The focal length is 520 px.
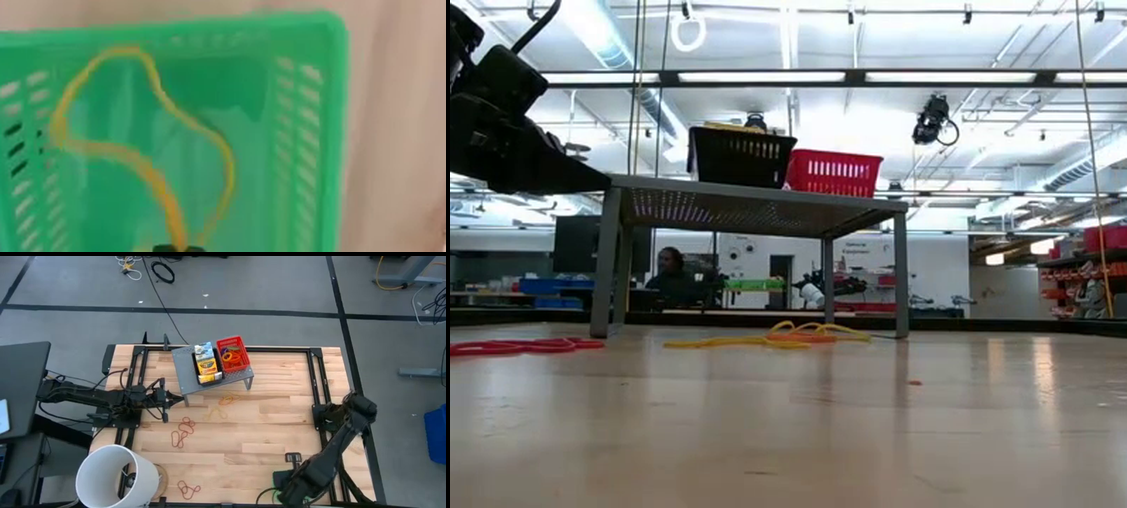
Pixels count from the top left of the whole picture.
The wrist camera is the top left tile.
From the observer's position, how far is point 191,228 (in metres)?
0.229

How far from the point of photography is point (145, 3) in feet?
0.680

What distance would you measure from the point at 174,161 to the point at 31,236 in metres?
0.067

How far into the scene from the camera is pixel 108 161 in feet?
0.720

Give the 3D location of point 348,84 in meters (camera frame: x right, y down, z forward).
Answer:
(0.048, -0.016, 0.221)

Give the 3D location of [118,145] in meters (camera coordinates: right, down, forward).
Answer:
(-0.045, 0.008, 0.218)

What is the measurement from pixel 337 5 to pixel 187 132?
0.075m

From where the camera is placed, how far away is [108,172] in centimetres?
22.1

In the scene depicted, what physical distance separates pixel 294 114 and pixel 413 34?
0.055m

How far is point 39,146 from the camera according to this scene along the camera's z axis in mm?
194

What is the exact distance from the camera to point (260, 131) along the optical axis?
0.221m

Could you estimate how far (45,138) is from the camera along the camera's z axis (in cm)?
19.9

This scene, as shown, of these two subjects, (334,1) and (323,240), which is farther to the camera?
(334,1)

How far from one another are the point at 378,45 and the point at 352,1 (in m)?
0.020

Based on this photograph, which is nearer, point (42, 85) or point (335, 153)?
point (335, 153)

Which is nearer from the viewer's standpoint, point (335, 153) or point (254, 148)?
point (335, 153)

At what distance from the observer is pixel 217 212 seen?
0.746 feet
